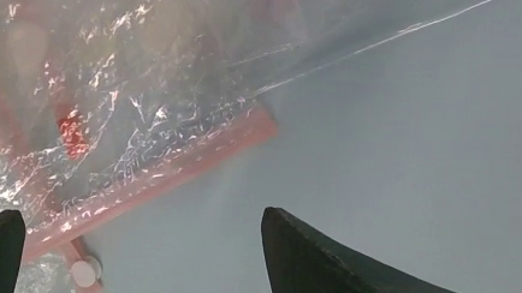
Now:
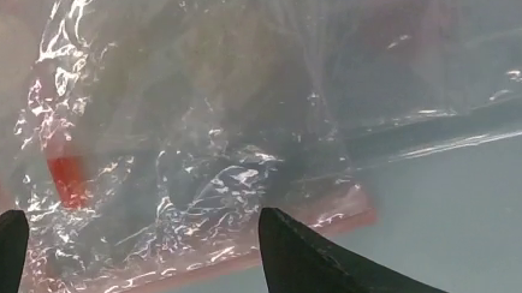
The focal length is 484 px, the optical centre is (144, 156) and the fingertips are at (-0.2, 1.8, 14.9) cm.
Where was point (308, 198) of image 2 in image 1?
[228, 121]
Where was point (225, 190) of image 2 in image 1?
[172, 120]
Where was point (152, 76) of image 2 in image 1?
[120, 49]
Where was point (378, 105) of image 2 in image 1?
[260, 46]
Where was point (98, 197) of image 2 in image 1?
[89, 136]
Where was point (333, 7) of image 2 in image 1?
out of view
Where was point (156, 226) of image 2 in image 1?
[129, 152]
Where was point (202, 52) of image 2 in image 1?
[150, 29]
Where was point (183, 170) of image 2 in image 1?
[144, 108]
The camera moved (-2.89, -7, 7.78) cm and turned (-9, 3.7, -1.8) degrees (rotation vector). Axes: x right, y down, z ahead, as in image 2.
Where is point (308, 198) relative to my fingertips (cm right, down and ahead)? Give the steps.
In image 1: (228, 121)
Lens distortion: small
With the camera's turn undone = (228, 121) rotated by (9, -3.7, 1.8) degrees = (200, 46)
Parallax in y = 46 - 198 = -152 px
Pixels from centre = 46 - 156 = -110 px
Depth = (focal length * move down - pixels from centre * move ahead) / parallax = (484 * (-7) - (-110) * 7.78) / (-152) = (-3388 - (-855.8)) / (-152) = -2532.2 / (-152) = 16.7 cm
Right of the camera = (x - centre x) * depth / focal length = (308 - 144) * 16.7 / 484 = 5.7 cm
Down from the camera = (y - centre y) * depth / focal length = (198 - 156) * 16.7 / 484 = 1.4 cm
Offset = (right, down, depth) - fingertips = (5.7, 1.4, 16.7) - (-0.2, 1.8, 14.9) = (5.9, -0.4, 1.8) cm
Between the fingers? no
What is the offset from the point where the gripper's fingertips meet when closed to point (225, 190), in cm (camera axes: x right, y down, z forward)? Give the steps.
In image 1: (172, 120)
Lens distortion: small
With the camera's turn undone = (172, 120) rotated by (9, -3.7, 1.8) degrees = (143, 43)
Parallax in y = 43 - 190 = -147 px
Pixels from centre = 43 - 156 = -113 px
Depth = (focal length * move down - pixels from centre * move ahead) / parallax = (484 * (-7) - (-113) * 7.78) / (-147) = (-3388 - (-879.14)) / (-147) = -2508.86 / (-147) = 17.1 cm
Right of the camera = (x - centre x) * depth / focal length = (225 - 144) * 17.1 / 484 = 2.9 cm
Down from the camera = (y - centre y) * depth / focal length = (190 - 156) * 17.1 / 484 = 1.2 cm
Offset = (right, down, depth) - fingertips = (2.9, 1.2, 17.1) - (-0.2, 1.8, 14.9) = (3.1, -0.6, 2.2) cm
Between the fingers? no
